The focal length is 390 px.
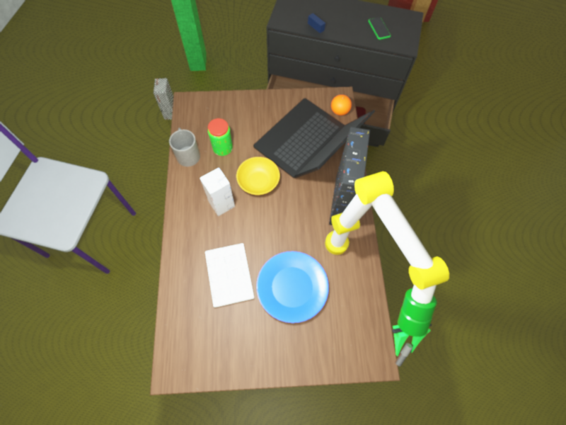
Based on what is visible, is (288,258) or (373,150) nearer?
(288,258)

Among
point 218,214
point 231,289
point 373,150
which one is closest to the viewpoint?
point 231,289

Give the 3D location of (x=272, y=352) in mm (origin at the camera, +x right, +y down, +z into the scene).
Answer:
(-32, 429, 1183)

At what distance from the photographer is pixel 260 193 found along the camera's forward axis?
1.359 metres

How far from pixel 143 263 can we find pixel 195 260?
1.106 m

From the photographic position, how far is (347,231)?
1135mm

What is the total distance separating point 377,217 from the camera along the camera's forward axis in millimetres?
2407

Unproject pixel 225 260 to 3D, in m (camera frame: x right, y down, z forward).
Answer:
(-0.192, 0.159, 1.285)

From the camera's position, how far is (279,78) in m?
2.424

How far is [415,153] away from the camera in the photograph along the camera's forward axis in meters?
2.606

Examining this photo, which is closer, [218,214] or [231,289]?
[231,289]

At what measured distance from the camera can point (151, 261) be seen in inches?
89.25

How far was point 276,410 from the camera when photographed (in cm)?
195.9

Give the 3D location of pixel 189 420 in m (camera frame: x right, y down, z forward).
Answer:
(-0.471, 1.042, 1.934)

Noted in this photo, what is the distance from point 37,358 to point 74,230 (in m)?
0.772

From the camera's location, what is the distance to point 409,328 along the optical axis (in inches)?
36.52

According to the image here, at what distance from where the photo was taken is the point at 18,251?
7.480 feet

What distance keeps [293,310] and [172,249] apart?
45.8 cm

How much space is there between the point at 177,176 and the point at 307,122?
21.30 inches

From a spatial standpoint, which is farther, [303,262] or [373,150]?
[373,150]

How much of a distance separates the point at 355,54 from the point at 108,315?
6.323 ft

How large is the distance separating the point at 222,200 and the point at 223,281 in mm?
266

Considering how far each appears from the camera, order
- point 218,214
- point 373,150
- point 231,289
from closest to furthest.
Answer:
point 231,289
point 218,214
point 373,150
